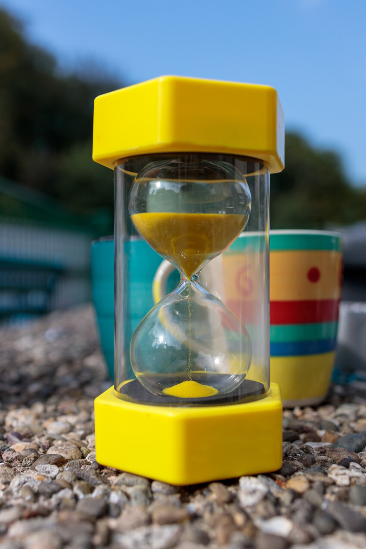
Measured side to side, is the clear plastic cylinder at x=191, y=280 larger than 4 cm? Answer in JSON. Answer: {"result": true}
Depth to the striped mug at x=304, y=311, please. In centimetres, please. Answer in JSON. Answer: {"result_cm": 41.0}
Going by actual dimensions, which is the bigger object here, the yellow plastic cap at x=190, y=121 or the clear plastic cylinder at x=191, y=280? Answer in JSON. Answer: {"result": "clear plastic cylinder"}
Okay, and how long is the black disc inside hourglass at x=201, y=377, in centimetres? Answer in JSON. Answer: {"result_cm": 6.0}
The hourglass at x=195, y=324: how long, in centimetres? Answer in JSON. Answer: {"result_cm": 16.4}
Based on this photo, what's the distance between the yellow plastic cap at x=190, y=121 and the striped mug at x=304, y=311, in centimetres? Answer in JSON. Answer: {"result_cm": 15.5}
